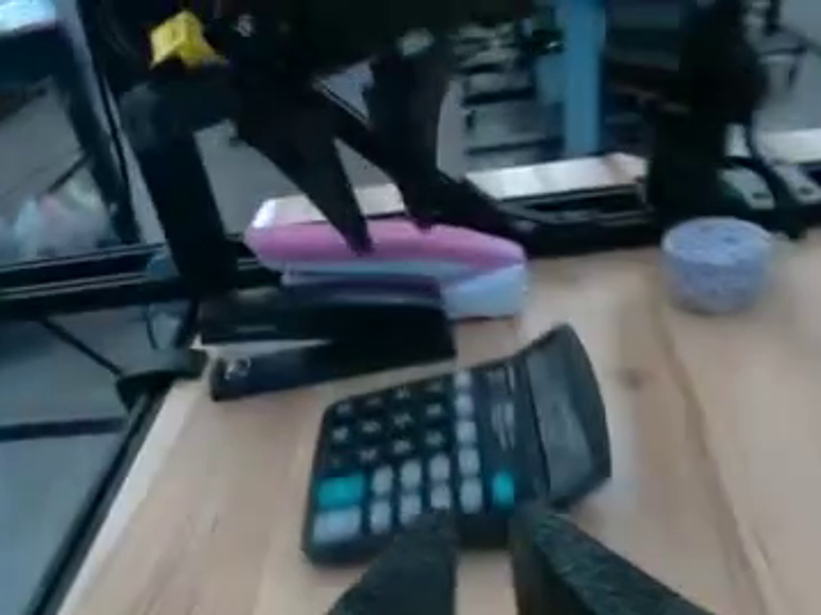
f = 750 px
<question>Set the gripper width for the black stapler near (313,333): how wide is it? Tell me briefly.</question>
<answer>Approximately 6.1 cm.</answer>
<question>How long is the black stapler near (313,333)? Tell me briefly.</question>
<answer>About 14.4 cm, I think.</answer>
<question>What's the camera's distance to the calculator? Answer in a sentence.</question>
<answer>The depth is 35.7 cm.</answer>
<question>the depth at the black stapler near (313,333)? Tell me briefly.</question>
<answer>Estimated at 46.0 cm.</answer>
